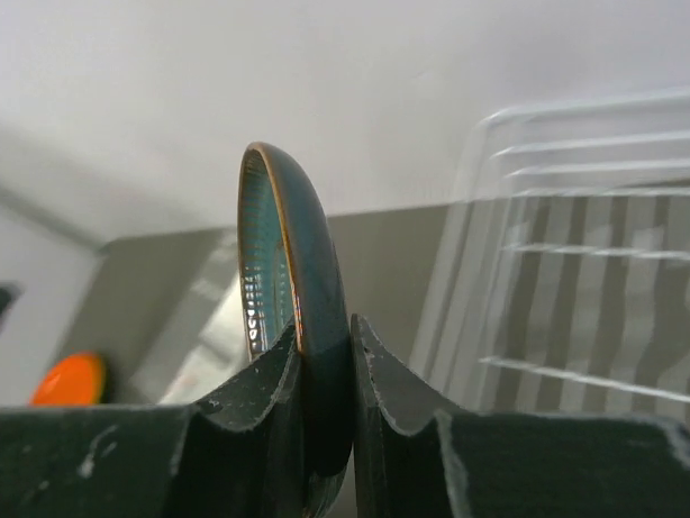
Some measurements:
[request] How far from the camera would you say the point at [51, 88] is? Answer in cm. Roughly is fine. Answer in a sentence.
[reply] The estimated depth of the point at [51, 88] from the camera is 49 centimeters.
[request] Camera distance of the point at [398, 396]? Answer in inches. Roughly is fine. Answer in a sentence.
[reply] The estimated depth of the point at [398, 396] from the camera is 3 inches.
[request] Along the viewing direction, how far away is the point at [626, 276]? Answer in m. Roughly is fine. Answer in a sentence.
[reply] The z-distance from the camera to the point at [626, 276] is 0.36 meters.
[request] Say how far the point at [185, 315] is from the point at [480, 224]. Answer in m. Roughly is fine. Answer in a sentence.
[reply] A straight line from the point at [185, 315] to the point at [480, 224] would be 0.42 meters long.
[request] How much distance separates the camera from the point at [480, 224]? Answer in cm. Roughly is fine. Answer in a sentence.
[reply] The distance from the camera to the point at [480, 224] is 46 centimeters.
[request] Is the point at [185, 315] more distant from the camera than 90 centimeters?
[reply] No
